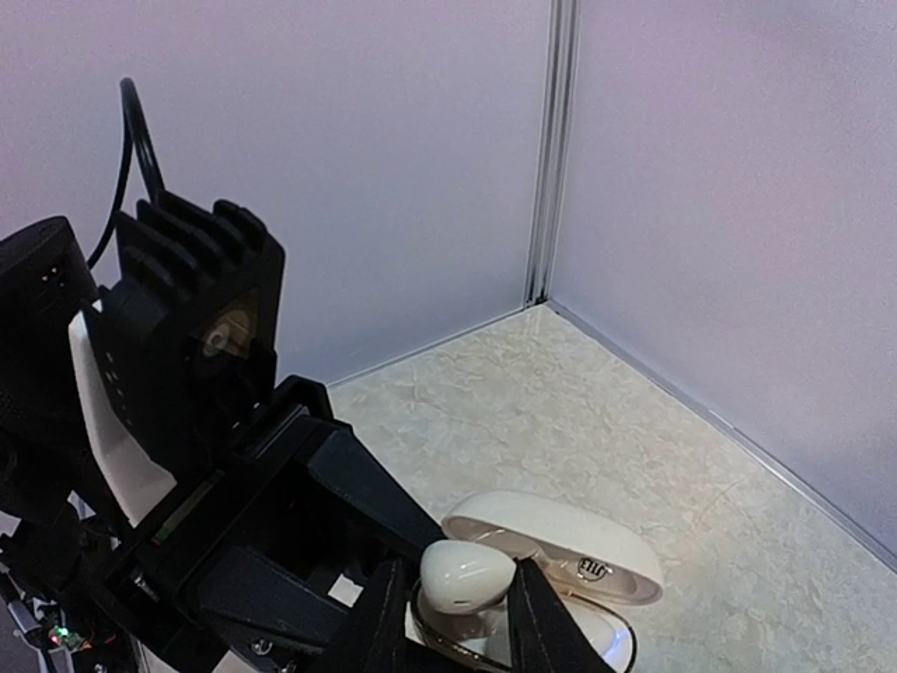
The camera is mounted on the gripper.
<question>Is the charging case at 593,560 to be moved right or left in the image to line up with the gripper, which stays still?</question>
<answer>left</answer>
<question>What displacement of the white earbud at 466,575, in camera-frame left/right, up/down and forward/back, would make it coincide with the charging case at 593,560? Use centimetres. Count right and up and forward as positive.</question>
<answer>[2.7, 0.2, 0.0]</answer>
